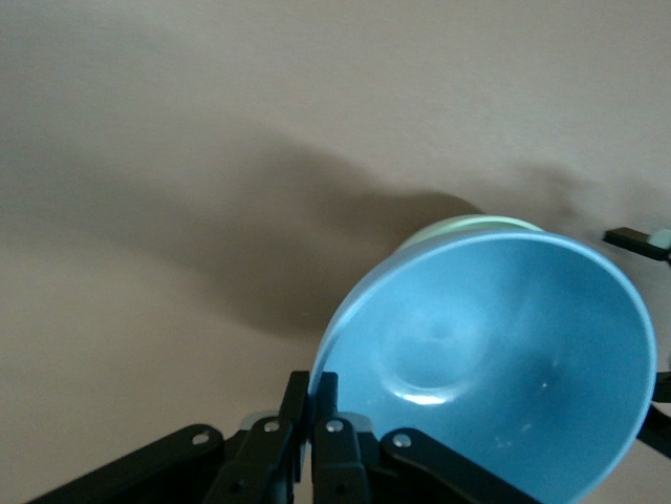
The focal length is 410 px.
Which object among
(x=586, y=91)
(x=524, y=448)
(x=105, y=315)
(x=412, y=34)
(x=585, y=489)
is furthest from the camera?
(x=105, y=315)

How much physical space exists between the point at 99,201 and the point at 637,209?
14.91 inches

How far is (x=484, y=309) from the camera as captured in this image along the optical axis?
7.22 inches

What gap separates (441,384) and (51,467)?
0.333m

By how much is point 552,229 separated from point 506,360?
0.150 m

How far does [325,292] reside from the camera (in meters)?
0.298

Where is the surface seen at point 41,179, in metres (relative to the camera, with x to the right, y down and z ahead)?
(-0.188, -0.049, 0.255)

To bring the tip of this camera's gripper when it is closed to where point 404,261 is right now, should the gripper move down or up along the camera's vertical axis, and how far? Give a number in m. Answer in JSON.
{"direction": "up", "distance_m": 0.061}

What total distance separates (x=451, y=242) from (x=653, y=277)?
275 mm

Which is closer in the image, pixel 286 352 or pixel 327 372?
pixel 327 372

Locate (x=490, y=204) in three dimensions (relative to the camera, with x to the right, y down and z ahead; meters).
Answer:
(0.107, -0.037, 0.287)

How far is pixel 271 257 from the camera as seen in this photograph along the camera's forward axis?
0.286 m

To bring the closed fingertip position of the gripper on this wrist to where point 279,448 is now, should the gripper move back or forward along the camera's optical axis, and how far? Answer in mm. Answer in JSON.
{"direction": "back", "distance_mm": 58}

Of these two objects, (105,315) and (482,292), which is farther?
(105,315)

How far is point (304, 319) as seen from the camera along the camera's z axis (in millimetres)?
304

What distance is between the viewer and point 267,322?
303 mm

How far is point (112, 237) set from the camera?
0.272m

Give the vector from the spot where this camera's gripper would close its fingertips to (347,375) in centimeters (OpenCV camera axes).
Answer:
(1.4, -1.0, 1.4)

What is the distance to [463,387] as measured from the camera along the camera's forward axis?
195 mm

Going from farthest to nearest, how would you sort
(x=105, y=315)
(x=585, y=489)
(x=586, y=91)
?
(x=105, y=315) → (x=586, y=91) → (x=585, y=489)

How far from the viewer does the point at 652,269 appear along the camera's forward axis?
0.306 metres

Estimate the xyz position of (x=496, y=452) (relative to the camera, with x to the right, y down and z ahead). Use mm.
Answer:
(72, 89, 184)

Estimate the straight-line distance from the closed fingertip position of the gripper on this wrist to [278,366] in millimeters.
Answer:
158

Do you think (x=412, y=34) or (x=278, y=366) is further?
(x=278, y=366)

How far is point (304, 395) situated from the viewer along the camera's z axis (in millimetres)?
141

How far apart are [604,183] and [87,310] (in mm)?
380

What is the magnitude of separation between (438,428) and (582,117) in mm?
225
